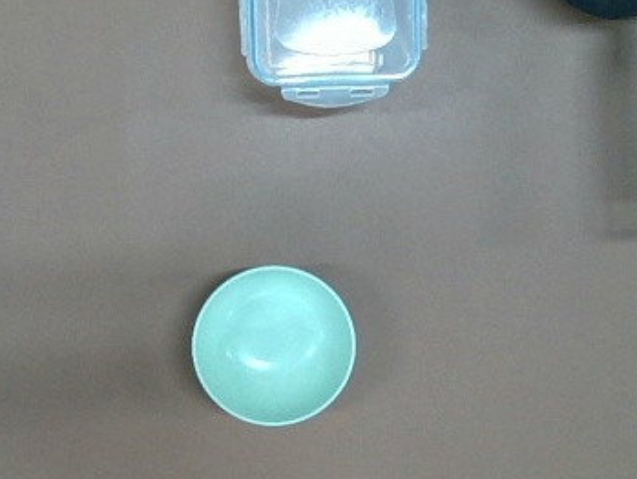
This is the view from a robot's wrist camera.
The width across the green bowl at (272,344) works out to 139mm.
